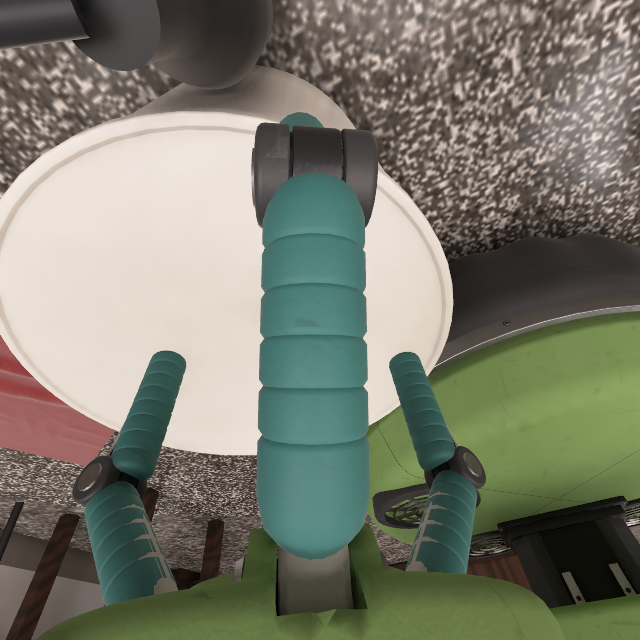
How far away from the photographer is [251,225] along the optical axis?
0.174 meters

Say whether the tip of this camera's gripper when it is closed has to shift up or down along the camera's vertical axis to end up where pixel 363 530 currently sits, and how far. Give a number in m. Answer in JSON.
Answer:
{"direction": "down", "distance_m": 0.032}

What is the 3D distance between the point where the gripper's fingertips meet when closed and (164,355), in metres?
0.055

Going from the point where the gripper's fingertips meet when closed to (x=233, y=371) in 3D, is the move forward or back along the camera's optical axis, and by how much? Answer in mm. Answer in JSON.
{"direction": "forward", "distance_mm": 117}

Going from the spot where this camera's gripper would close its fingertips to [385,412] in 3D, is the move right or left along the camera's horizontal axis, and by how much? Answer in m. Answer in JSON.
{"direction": "right", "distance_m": 0.066}

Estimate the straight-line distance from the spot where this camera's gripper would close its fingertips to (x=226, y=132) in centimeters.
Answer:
8.1

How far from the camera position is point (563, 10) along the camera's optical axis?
313mm

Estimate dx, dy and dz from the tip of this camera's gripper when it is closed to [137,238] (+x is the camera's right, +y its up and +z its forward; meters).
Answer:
(-0.082, 0.036, 0.044)

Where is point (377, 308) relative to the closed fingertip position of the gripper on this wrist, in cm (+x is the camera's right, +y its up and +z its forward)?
(4.6, 0.2, 8.7)

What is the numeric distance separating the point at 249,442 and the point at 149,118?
10.24 inches

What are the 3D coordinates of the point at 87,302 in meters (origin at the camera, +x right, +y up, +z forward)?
(-0.133, 0.010, 0.198)

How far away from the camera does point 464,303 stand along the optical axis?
15.42 inches

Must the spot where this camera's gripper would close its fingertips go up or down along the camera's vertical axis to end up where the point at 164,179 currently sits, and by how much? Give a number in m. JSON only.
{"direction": "up", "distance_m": 0.059}

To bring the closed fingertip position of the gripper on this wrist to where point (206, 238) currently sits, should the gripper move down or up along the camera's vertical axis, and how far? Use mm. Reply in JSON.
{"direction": "up", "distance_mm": 37}

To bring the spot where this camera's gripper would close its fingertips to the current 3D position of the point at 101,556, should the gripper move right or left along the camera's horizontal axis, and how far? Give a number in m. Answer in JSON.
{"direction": "left", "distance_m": 0.043}

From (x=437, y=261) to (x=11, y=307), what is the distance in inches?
9.58

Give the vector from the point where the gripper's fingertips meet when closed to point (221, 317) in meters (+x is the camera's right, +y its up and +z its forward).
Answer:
(-0.051, -0.003, 0.082)

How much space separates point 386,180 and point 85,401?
25.9 cm

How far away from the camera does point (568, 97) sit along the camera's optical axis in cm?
36.1

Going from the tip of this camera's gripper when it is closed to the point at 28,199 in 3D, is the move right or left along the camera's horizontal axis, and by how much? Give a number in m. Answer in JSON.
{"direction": "left", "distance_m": 0.123}
